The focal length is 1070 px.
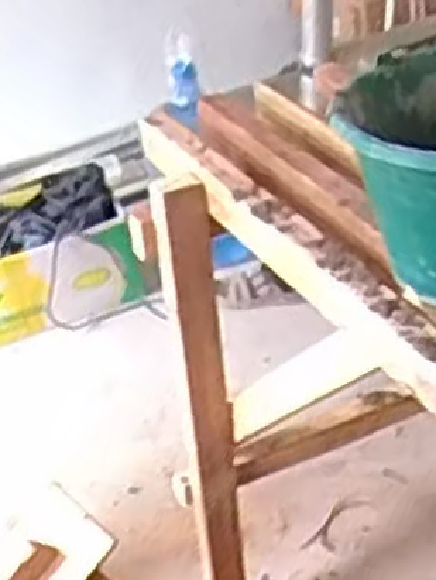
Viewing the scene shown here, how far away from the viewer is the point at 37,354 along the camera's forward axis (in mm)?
2449

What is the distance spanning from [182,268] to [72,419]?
1.049 meters

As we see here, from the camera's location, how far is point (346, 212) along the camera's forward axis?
1.186 m

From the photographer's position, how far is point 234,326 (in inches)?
94.81

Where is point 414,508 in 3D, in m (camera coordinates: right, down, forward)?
(0.366, 0.407, 1.949)

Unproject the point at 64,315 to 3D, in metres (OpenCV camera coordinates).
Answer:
(-0.343, 0.060, 2.463)

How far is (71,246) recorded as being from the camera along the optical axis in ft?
7.819

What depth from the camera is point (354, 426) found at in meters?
1.633

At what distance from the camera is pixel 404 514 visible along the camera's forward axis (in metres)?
1.944

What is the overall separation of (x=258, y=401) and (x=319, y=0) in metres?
1.115

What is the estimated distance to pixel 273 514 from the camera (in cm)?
190.6

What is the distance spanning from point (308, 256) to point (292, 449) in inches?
23.13

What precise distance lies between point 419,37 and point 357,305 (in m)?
1.582

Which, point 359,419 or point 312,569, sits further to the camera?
point 312,569

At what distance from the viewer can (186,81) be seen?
246.0 centimetres

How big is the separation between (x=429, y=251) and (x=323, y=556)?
3.437 feet

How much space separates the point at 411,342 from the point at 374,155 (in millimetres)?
189

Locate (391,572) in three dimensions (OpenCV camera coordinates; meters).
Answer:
(0.296, 0.482, 1.775)

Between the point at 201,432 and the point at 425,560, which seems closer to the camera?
the point at 201,432

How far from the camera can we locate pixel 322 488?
76.38 inches
